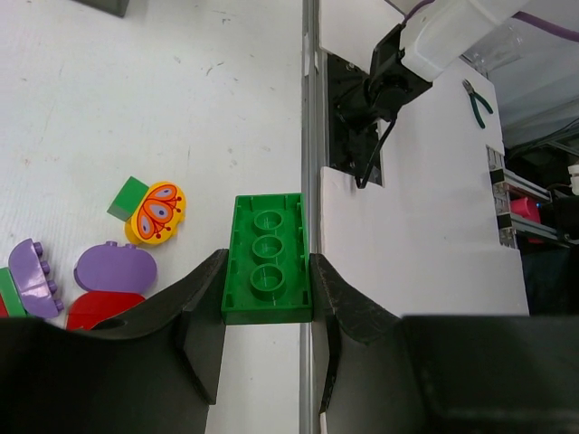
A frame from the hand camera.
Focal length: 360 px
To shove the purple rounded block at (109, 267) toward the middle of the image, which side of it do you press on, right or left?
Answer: left
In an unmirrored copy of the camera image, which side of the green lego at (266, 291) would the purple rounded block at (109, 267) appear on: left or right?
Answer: left
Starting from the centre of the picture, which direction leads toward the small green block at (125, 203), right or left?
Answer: left
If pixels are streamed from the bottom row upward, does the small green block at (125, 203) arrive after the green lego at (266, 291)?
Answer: yes
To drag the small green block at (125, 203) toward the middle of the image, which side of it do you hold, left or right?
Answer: right
